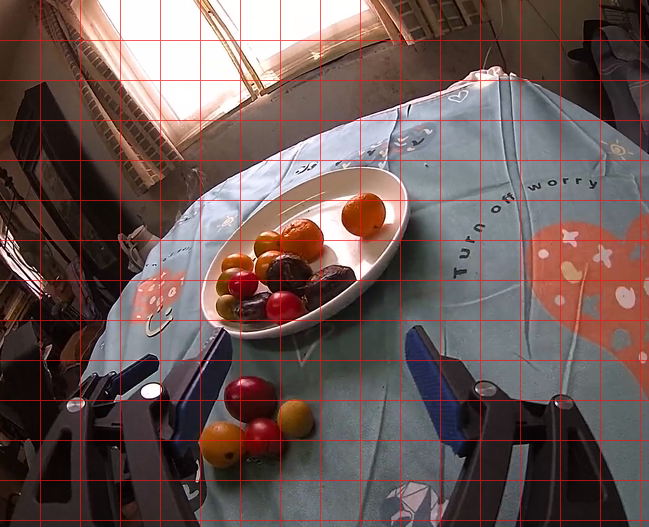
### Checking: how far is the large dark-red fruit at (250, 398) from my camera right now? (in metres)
about 0.196 m

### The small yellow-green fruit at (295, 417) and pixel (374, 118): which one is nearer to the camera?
the small yellow-green fruit at (295, 417)

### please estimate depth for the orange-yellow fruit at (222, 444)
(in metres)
about 0.174 m

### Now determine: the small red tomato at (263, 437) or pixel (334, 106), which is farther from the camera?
pixel (334, 106)

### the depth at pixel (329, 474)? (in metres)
about 0.150 m

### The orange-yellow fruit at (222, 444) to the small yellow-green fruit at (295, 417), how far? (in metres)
about 0.062 m

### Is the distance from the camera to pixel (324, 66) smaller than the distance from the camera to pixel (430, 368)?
no

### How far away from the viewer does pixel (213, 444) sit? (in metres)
about 0.173 m

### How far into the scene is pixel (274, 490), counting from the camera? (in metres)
about 0.154 m

